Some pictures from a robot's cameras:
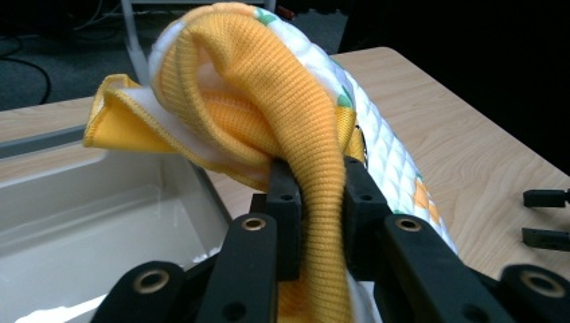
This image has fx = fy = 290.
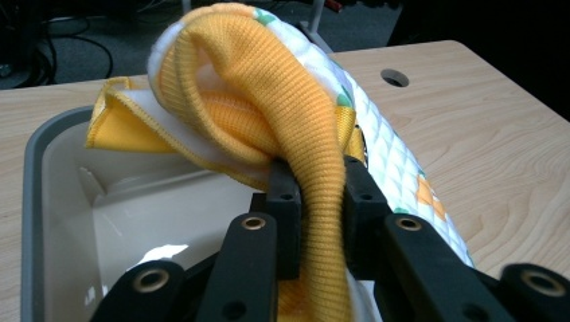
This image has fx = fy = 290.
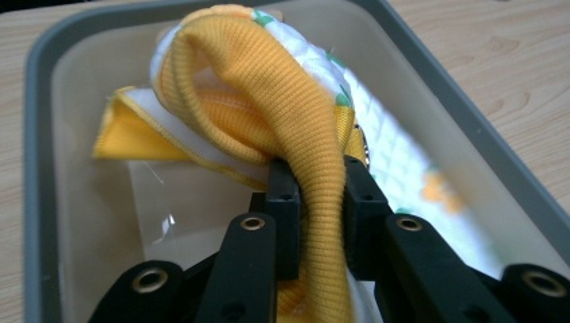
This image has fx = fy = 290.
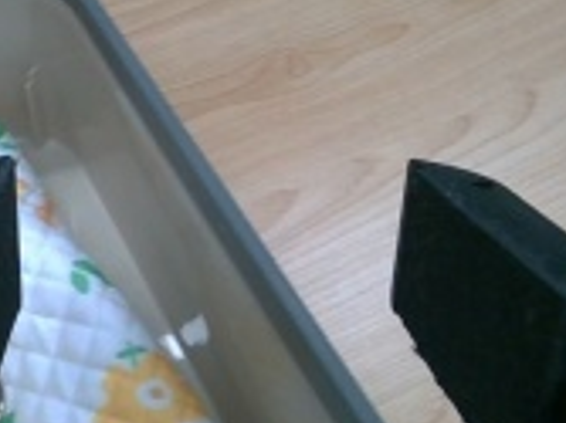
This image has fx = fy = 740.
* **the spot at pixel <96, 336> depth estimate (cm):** 20.7
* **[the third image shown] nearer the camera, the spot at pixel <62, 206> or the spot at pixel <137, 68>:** spot at pixel <62, 206>
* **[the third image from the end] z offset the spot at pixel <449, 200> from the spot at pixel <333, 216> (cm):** 25.4
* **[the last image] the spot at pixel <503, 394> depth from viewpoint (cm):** 8.6
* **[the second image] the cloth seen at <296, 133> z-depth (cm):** 8.8
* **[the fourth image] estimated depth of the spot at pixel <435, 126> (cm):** 31.7
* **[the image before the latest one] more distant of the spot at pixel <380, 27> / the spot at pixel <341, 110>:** spot at pixel <380, 27>
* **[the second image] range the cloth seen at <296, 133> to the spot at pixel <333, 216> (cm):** 2.7
